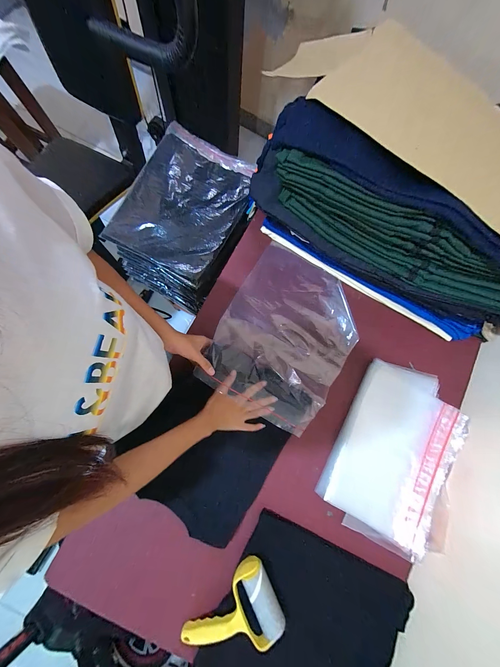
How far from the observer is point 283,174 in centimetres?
38.8

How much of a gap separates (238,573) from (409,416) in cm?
45.6

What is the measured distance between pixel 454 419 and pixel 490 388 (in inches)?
4.30

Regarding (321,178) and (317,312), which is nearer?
(321,178)

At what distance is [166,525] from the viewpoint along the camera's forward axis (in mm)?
497

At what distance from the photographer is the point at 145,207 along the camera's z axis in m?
0.583

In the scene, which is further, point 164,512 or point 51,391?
point 164,512

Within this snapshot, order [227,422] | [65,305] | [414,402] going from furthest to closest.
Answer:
[414,402]
[227,422]
[65,305]

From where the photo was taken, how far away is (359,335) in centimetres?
54.1

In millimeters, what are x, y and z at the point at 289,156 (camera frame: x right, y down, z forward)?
(61, -282, 358)

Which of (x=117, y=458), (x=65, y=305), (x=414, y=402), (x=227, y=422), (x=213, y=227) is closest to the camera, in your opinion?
(x=65, y=305)

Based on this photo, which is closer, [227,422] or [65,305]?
[65,305]

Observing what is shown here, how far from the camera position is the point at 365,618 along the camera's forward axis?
46.4 cm

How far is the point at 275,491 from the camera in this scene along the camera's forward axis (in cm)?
46.0

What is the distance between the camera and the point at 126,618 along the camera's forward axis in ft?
1.305

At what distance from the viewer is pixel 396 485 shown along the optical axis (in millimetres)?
472

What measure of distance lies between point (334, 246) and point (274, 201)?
0.147 meters

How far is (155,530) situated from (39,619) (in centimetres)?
86.5

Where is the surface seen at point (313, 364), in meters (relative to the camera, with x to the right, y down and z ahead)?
(0.141, 0.068, 0.505)

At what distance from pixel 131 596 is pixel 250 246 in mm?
759

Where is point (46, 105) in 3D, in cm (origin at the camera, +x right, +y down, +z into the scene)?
(-103.9, -115.8, 112.5)

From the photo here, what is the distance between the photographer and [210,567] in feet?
1.464

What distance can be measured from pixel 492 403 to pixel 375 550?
1.314 feet
